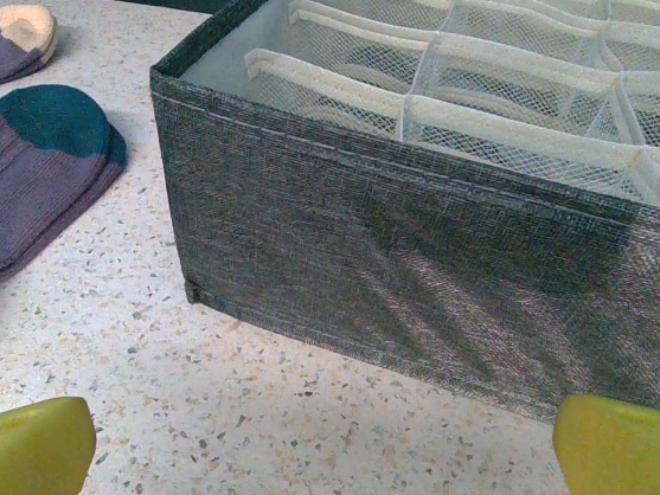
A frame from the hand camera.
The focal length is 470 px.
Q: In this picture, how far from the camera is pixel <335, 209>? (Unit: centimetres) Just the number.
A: 13.8
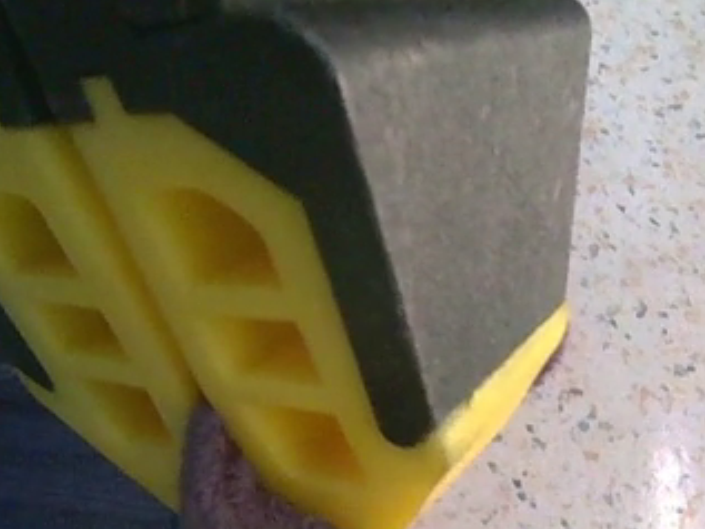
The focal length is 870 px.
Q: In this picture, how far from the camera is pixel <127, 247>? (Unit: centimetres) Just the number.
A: 7.9
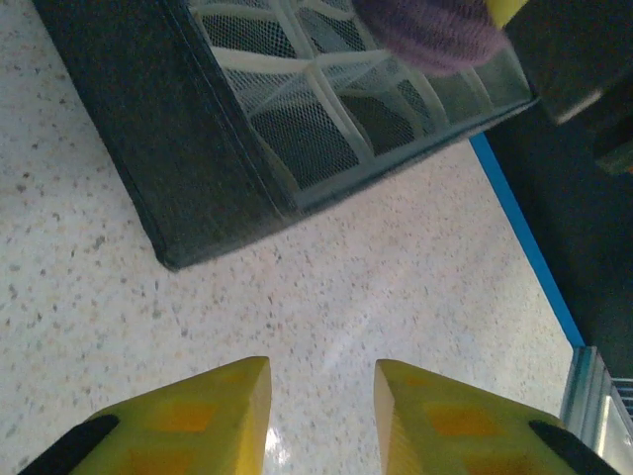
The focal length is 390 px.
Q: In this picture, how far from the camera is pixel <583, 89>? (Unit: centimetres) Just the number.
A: 9.6
